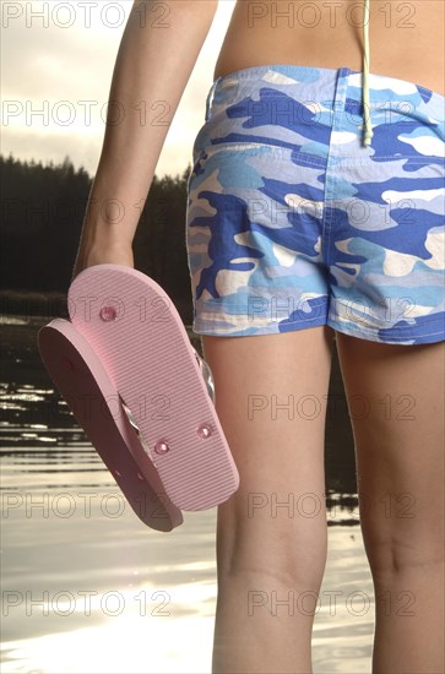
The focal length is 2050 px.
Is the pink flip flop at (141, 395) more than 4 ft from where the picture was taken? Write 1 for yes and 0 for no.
1
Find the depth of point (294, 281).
The camera is 6.4 ft from point (294, 281).
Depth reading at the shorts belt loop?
About 6.6 ft.
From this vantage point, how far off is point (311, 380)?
Maybe 6.5 ft.
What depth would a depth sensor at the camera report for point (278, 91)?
It's roughly 6.4 ft from the lens.
